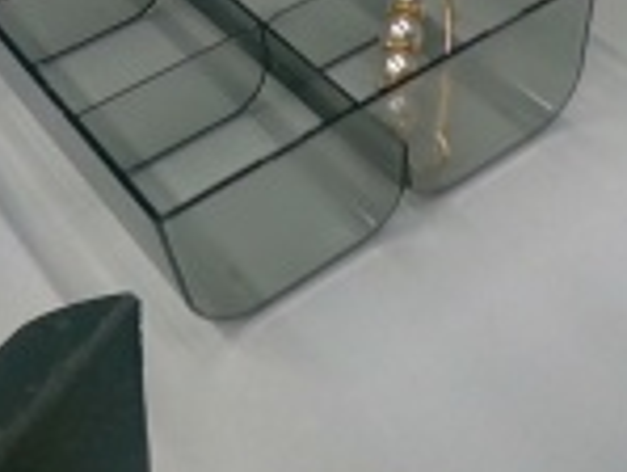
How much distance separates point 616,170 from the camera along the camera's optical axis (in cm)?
23.4

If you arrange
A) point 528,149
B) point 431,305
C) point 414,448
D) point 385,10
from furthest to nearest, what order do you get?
point 385,10 → point 528,149 → point 431,305 → point 414,448

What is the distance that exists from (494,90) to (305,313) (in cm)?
7.0

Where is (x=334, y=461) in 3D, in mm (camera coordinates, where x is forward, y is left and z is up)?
(190, -5, -47)

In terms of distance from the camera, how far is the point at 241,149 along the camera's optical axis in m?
0.253

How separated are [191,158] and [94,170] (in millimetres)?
43

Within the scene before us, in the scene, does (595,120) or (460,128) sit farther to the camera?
(595,120)

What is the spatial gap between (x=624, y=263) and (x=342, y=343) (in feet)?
0.231

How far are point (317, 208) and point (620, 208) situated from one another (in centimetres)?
7.9

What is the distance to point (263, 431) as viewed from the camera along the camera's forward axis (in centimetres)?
19.7

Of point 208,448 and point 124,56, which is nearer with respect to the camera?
point 208,448

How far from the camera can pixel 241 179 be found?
0.604 feet

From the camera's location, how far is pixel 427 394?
0.198 meters

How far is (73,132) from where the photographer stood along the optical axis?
0.692 ft

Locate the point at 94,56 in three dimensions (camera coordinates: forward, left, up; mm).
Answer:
(288, 65, 54)

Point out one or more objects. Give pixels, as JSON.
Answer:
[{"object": "gold bracelet", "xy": [414, 48]}]

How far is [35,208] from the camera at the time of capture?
251 mm

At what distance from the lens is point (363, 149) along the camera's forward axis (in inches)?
8.00
